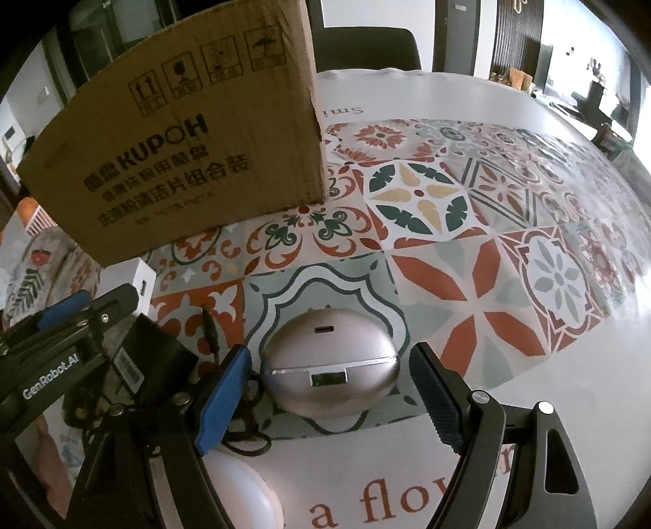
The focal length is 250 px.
> distance from camera to the surface at (311, 484) in metres? Use a full sentence.
The camera sees the surface at (311, 484) at a depth of 0.093 metres.
> Now find how far the black power adapter located at (151, 358) is from the silver egg-shaped case located at (330, 366). (Unit: metres) Reply in plain English.
Straight-line distance, the silver egg-shaped case located at (330, 366) to the black power adapter located at (151, 358): 0.092 metres.
> is the surface at (370, 87) further away than 0.6 metres from cam
Write 1 for yes and 0 for no.
0
> Please estimate how far the surface at (370, 87) lies from the surface at (238, 484). (Unit: metres) Use a full sentence.
distance from the surface at (370, 87) to the surface at (238, 484) is roughly 0.483 metres
> Verify: the surface at (238, 484) has smaller depth from the camera than the black power adapter located at (151, 358). Write 1 for yes and 0 for no.
1
> whether the surface at (320, 221) is farther from the viewer than the silver egg-shaped case located at (330, 366)
Write 1 for yes and 0 for no.
1
> Report the point-to-point distance between the surface at (311, 484) and the surface at (320, 221). (Unit: metres) Use a full sentence.
The distance separating the surface at (311, 484) and the surface at (320, 221) is roughly 0.161 metres.
> What's the distance from my viewpoint to the surface at (239, 272) in metres? Use a full sentence.
The distance from the camera to the surface at (239, 272) is 0.157 metres.
